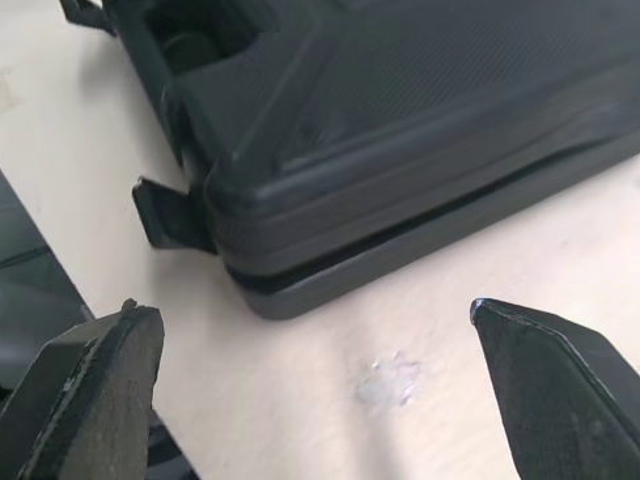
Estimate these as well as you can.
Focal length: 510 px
Q1. Work out how far the spot at pixel column 598, row 364 is from the camera's viewpoint.
A1. approx. 2.8 in

Q2. What's the front-to-back distance from the spot at pixel column 223, row 109 to the spot at pixel column 75, row 190, relative to the camera?
A2. approx. 3.1 in

Q3. Would the spot at pixel column 532, row 314 be farther from the viewpoint than the spot at pixel column 623, row 309? Write 1 for yes and 0 for no.
A3. 0

Q4. What's the depth to the spot at pixel column 394, row 296?
A4. approx. 7.5 in

Q5. Please estimate how far the spot at pixel column 628, row 94 lies from the spot at pixel column 394, row 296.
A5. approx. 4.0 in

Q6. If I'm looking through this camera, how far away is the spot at pixel column 628, row 94?
A6. approx. 7.0 in

Q7. Estimate the true distance between the spot at pixel column 75, row 190 and the spot at pixel column 532, row 314.
A7. approx. 8.5 in

